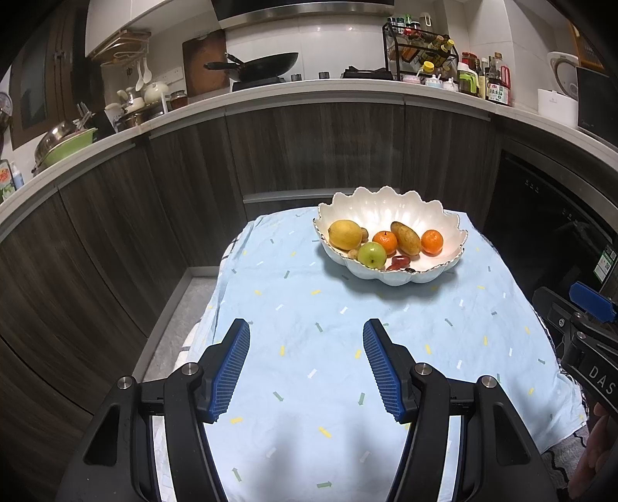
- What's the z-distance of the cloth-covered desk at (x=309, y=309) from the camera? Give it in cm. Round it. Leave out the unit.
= 34
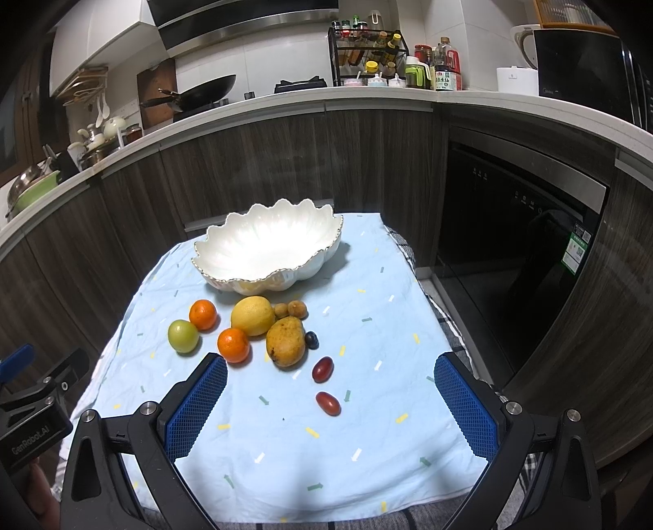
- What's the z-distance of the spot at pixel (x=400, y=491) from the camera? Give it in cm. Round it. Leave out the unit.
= 16
